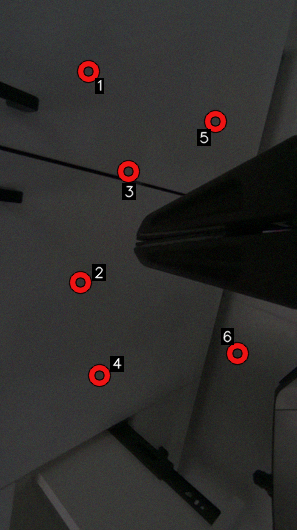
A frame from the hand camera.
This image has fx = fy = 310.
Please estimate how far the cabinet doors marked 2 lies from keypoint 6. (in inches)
20

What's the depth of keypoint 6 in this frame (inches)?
30

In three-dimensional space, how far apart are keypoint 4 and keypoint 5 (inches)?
17

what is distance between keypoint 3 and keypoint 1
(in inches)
5

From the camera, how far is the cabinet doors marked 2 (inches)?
15

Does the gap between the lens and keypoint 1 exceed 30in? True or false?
False.

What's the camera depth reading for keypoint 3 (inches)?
15

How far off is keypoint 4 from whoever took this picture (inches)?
19

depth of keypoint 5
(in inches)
19

